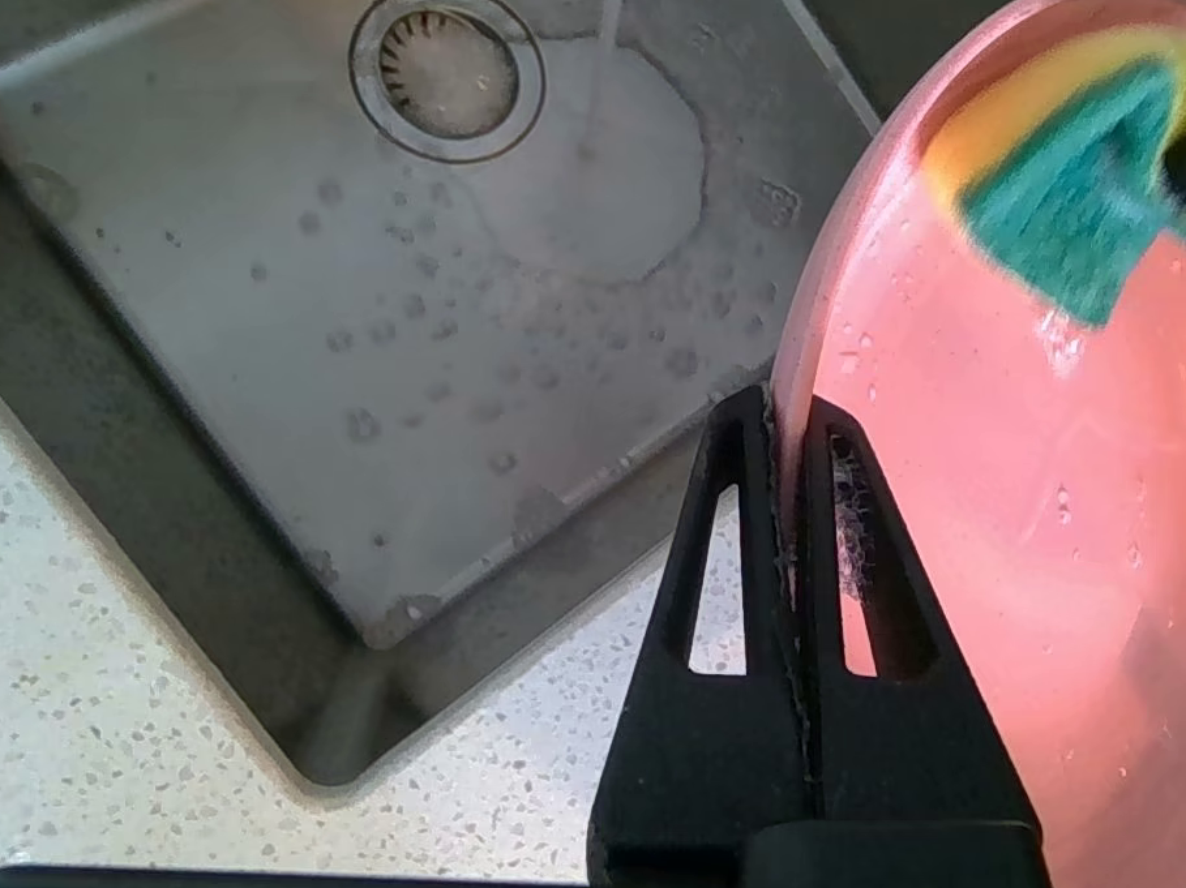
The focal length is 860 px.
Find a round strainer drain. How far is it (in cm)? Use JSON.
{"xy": [446, 59], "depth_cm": 51.3}
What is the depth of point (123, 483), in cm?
31.5
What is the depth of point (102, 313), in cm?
43.8
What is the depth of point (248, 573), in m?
0.390
